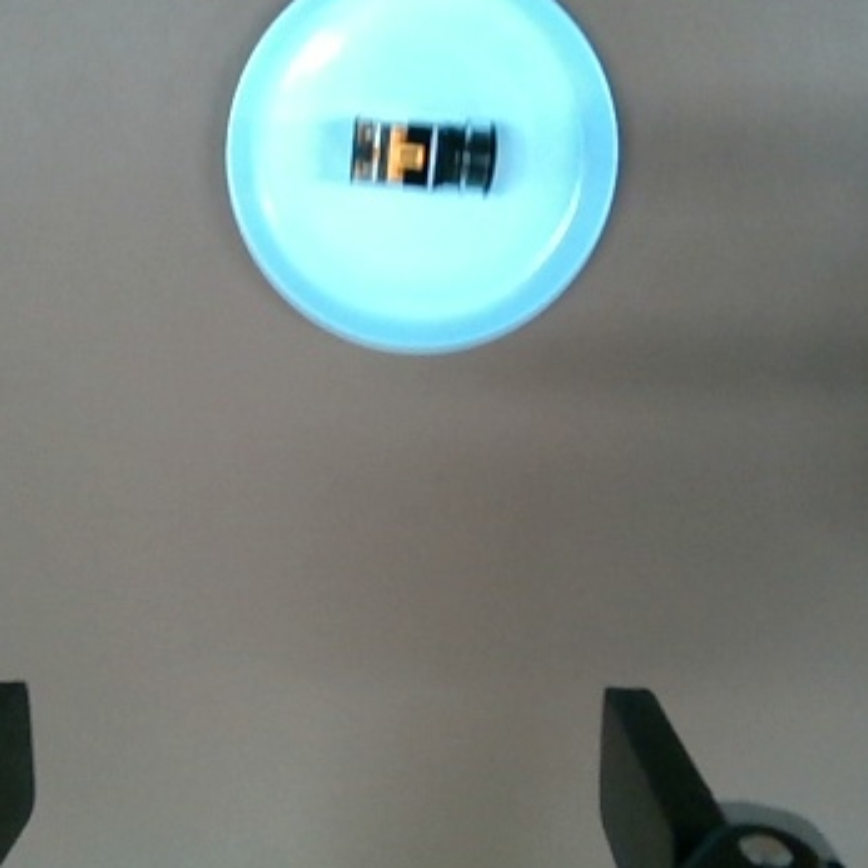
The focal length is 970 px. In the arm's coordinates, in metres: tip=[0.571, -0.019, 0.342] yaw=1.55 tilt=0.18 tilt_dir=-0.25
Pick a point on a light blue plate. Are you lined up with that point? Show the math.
Light blue plate: at (411, 36)
Where the gripper would land: (384, 322)
Gap right in the image ≈ 0.014 m
Gap up in the image ≈ 0.138 m
Image right, in the arm's axes = (cos(yaw), sin(yaw)) = (cos(1.55), sin(1.55)) = (0.021, 1.000)
Image up, in the arm's axes = (-sin(yaw), cos(yaw)) = (-1.000, 0.021)
Move = gap right × image right + gap up × image up = 0.014 × (0.021, 1.000) + 0.138 × (-1.000, 0.021) = (-0.138, 0.017) m
Goal = tip + move = (0.571, -0.019) + (-0.138, 0.017) = (0.433, -0.002) m
Length of the move = √((-0.138)² + 0.017²) = 0.139 m
Lined up (within 0.02 m)? 0.139 ≥ 0.02, so no
